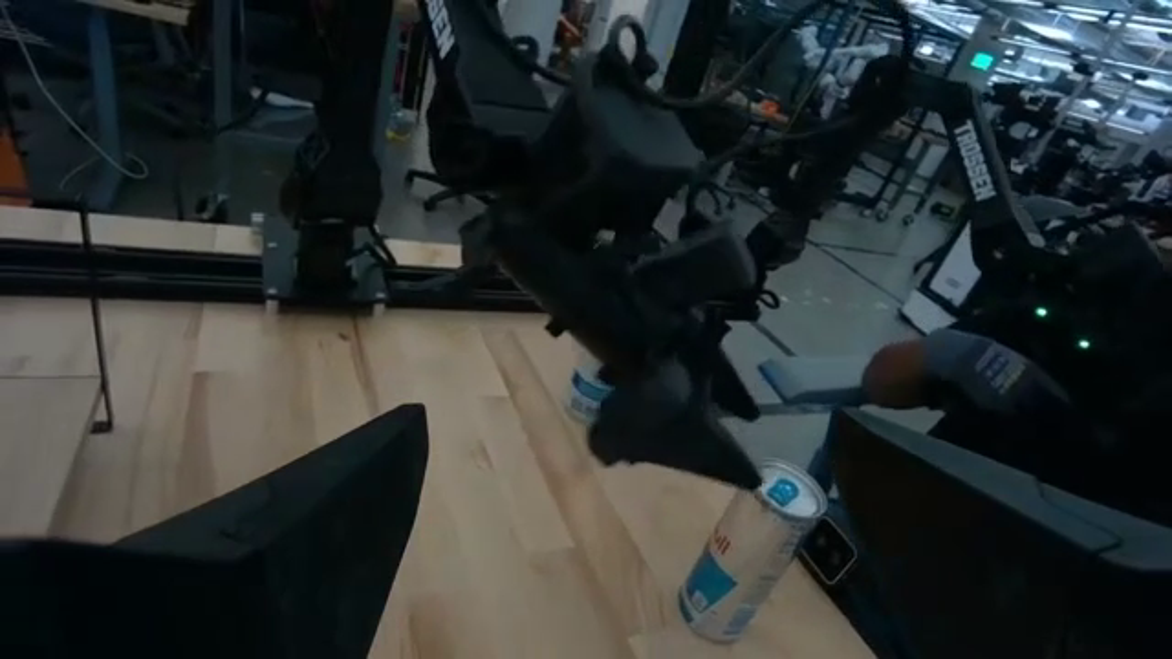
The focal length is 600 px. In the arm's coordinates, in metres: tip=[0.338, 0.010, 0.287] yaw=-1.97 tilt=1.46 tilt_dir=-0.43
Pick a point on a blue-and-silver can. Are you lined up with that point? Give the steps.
Blue-and-silver can: at (771, 515)
Going straight down, the gripper lands: below the image
Gap right in the image ≈ 0.148 m
Gap up in the image ≈ 0.197 m
Image right, in the arm's axes = (cos(yaw), sin(yaw)) = (cos(-1.97), sin(-1.97)) = (-0.389, -0.921)
Image up, in the arm's axes = (-sin(yaw), cos(yaw)) = (0.921, -0.389)
Move = gap right × image right + gap up × image up = 0.148 × (-0.389, -0.921) + 0.197 × (0.921, -0.389) = (0.124, -0.213) m
Goal = tip + move = (0.338, 0.010) + (0.124, -0.213) = (0.462, -0.203) m
Distance to move = √(0.124² + (-0.213)²) = 0.246 m
Lined up (within 0.02 m)? 0.246 ≥ 0.02, so no
